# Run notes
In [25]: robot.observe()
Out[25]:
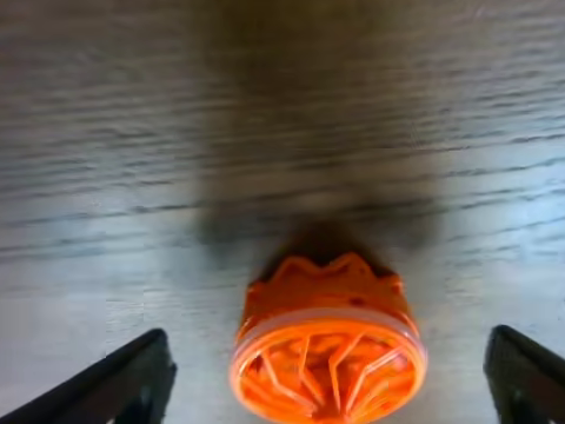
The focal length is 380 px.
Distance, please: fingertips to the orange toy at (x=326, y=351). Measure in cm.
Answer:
approx. 0.6 cm
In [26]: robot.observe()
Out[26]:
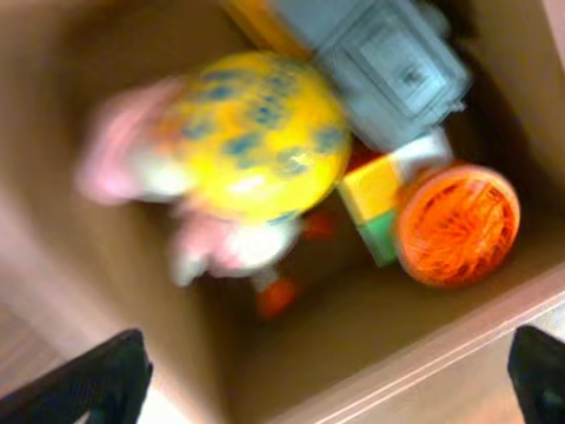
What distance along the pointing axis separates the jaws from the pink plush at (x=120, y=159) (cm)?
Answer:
approx. 8.4 cm
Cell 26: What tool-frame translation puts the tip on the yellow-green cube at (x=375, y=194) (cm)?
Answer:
right by 2.0 cm, up by 0.2 cm and forward by 9.3 cm
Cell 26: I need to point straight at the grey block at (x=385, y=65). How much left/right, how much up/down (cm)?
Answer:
right by 2.0 cm and up by 5.9 cm
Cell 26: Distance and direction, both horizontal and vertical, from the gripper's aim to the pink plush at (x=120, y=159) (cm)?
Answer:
left by 9.0 cm and up by 2.1 cm
